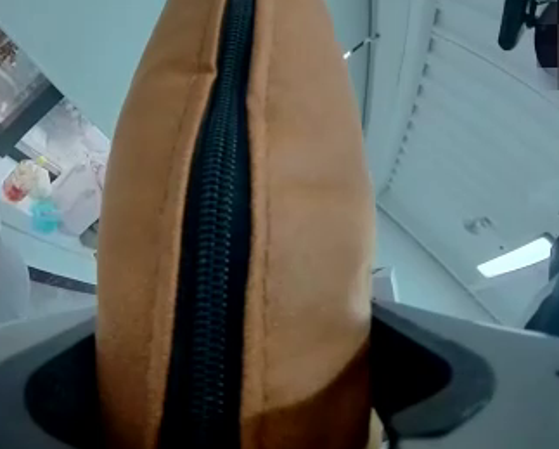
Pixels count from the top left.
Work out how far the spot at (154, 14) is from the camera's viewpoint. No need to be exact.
The spot at (154, 14) sits about 72 centimeters away.
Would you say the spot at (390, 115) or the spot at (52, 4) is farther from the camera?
The spot at (390, 115), I'd say.
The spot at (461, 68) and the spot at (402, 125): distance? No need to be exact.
Looks like 93 centimeters.
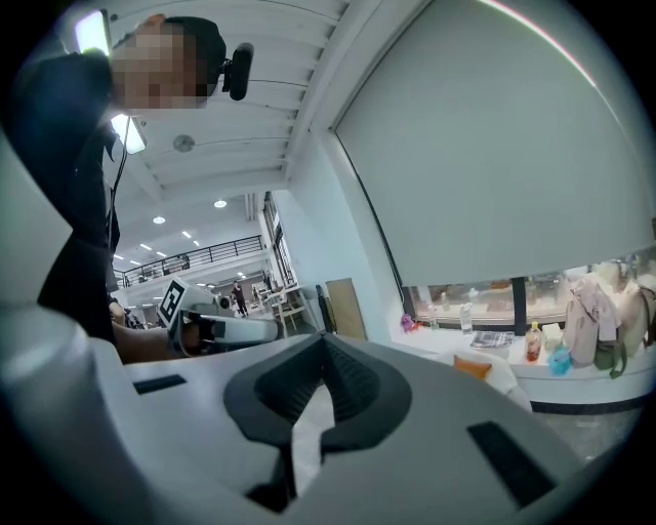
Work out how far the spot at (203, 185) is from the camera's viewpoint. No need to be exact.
The spot at (203, 185) sits about 185 centimeters away.
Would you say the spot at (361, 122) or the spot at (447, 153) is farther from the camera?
The spot at (361, 122), I'd say.
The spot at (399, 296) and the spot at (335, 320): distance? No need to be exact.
Looks like 107 centimeters.
